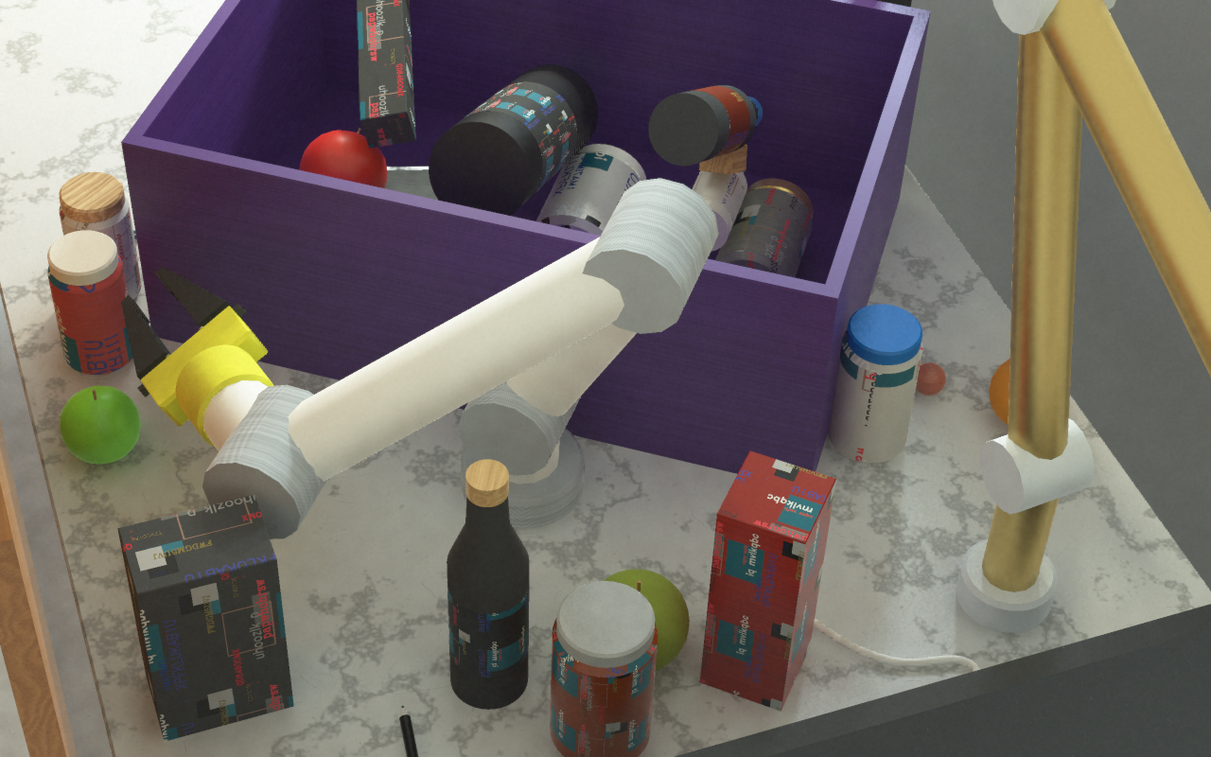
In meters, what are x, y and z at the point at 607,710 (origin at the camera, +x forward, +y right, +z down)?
(1.551, 0.002, 0.238)

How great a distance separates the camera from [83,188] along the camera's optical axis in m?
1.880

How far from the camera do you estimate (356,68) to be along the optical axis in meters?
2.158

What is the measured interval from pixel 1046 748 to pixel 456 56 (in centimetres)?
91.8

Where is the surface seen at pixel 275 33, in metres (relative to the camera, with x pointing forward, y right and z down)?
(2.016, -0.308, -0.322)

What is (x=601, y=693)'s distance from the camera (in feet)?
5.041

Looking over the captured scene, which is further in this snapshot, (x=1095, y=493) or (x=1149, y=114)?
(x=1095, y=493)

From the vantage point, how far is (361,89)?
6.232ft

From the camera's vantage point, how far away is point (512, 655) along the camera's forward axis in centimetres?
160.9

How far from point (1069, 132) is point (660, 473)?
0.514 m

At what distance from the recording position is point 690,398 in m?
1.782

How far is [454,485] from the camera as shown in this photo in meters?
1.807

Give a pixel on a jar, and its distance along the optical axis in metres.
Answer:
[770, 228], 1.940 metres

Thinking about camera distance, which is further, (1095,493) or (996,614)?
(1095,493)

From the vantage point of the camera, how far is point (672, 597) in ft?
5.387

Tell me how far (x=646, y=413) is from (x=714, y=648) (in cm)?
25.2

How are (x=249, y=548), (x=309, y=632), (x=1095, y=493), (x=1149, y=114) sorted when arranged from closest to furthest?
(x=1149, y=114) → (x=249, y=548) → (x=309, y=632) → (x=1095, y=493)

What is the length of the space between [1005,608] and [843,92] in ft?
1.821
